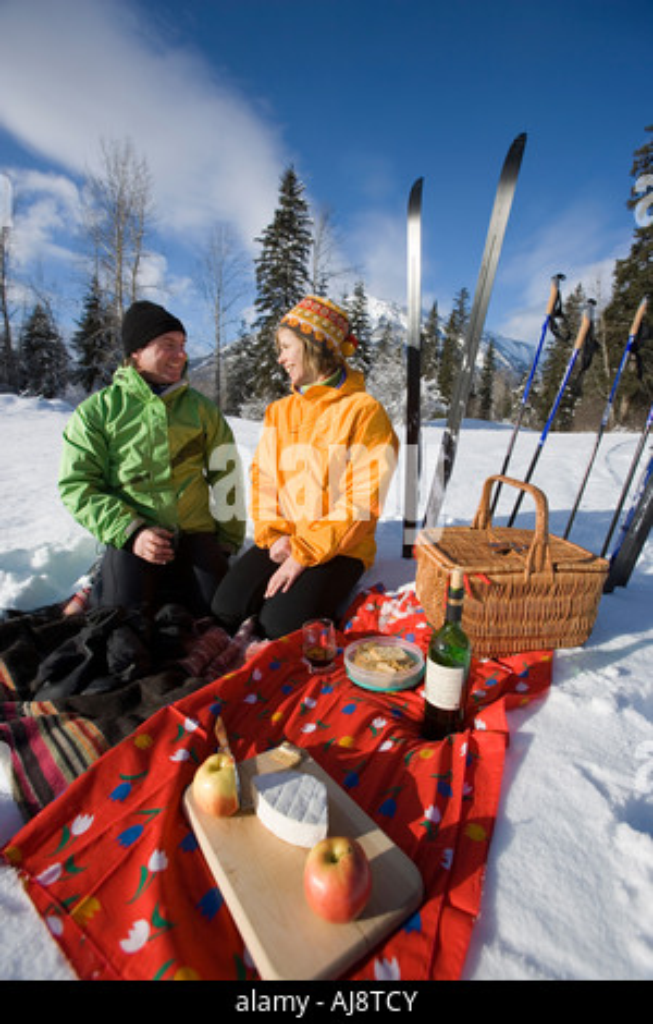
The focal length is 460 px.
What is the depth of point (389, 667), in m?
1.815
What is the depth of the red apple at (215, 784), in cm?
111.2
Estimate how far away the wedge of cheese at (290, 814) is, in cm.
105.4
